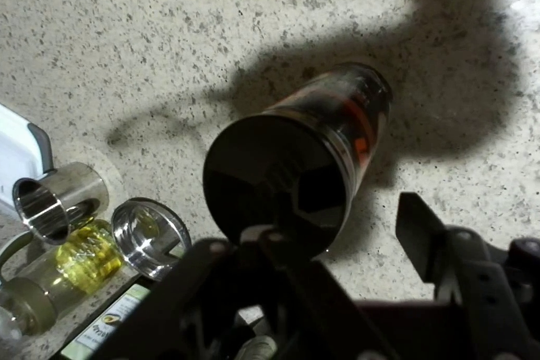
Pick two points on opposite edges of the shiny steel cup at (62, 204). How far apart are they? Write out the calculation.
True size: about 9.0 cm
Opposite edges: (52, 171), (71, 232)
Apparent size = sqrt((71 - 52)^2 + (232 - 171)^2) = 64 px
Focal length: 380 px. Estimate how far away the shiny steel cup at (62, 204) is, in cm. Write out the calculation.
Distance = focal length * true size / apparent size = 380 * 9.0 / 64 = 53.4 cm
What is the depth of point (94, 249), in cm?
57.3
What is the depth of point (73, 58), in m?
0.501
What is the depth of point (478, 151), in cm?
35.0
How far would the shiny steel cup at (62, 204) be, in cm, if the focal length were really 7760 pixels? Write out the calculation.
Distance = focal length * true size / apparent size = 7760 * 9.0 / 64 = 1091.2 cm
